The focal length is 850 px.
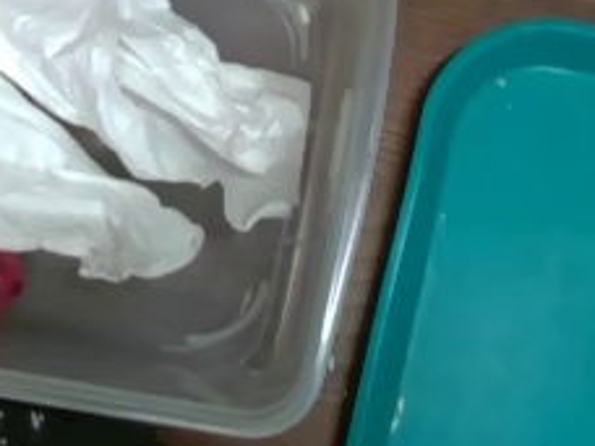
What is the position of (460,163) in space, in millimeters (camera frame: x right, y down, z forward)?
(63, -23, 341)

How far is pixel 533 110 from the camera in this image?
13.52 inches

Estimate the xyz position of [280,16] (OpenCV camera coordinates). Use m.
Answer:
(-0.008, -0.082, 0.346)

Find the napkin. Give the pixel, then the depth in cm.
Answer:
(32, 84), 30.9 cm

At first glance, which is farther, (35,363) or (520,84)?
(520,84)

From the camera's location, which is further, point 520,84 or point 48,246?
point 520,84

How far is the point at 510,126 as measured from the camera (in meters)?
0.34

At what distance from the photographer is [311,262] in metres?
0.33

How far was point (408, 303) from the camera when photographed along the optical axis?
33.2 cm

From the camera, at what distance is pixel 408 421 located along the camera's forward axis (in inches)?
12.90

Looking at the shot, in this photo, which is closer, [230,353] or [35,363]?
[35,363]

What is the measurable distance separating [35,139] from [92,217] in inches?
1.43

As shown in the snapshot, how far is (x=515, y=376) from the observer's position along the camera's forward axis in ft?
1.08

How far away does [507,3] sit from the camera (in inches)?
13.86

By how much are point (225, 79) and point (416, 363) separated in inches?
5.15

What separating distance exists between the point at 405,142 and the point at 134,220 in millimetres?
113

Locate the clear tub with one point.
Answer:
(317,293)

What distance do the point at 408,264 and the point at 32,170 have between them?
14.5 cm

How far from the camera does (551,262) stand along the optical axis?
33.6cm
